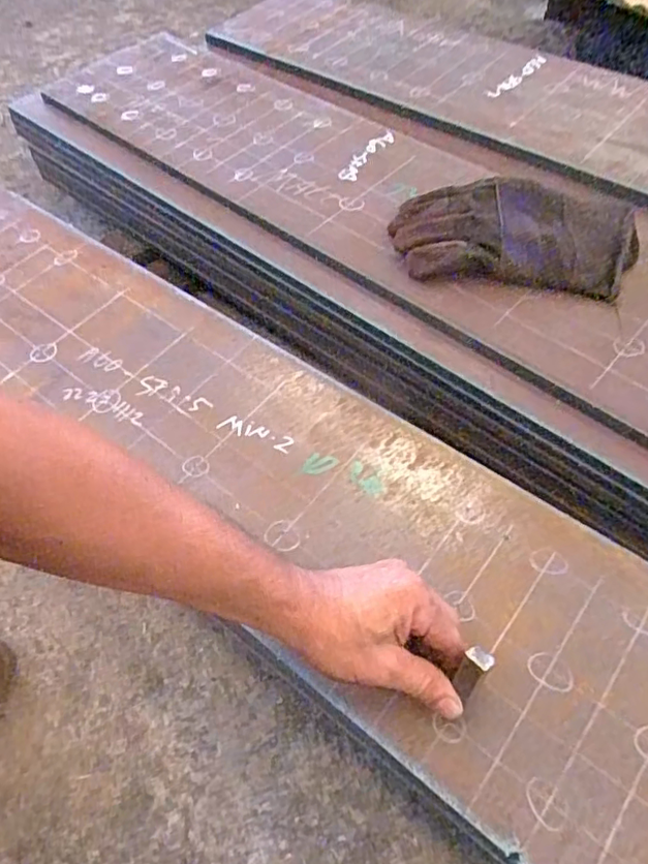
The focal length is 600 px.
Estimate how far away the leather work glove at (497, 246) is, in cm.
57.7
